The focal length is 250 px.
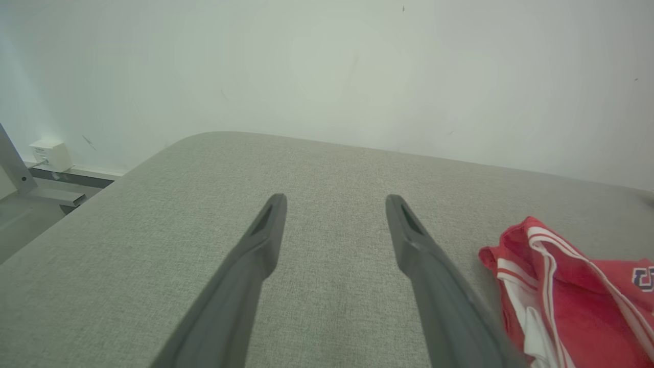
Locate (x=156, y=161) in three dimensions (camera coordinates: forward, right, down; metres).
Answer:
(0.389, -0.275, -0.052)

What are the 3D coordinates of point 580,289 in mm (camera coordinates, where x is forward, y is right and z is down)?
(195, 211, 80)

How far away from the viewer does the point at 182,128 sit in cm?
69.2

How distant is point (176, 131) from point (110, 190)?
449 millimetres

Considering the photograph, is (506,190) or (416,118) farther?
(416,118)

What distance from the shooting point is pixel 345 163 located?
397mm

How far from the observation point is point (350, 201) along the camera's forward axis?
0.309 meters

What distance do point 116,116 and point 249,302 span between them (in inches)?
35.09

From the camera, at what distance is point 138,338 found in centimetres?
16.9

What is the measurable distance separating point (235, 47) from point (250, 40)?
1.61 inches

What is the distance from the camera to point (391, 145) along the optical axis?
2.168 ft

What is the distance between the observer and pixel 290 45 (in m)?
0.561

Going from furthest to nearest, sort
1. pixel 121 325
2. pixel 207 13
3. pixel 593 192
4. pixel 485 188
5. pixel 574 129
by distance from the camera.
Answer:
pixel 574 129 > pixel 207 13 > pixel 593 192 > pixel 485 188 > pixel 121 325

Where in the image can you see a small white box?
[49,153]

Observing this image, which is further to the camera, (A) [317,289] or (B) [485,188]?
(B) [485,188]

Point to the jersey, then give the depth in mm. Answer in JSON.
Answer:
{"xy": [572, 286], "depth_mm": 198}

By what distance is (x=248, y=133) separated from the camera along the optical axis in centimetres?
51.1

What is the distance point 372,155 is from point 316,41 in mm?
313

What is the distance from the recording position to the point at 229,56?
0.584 m
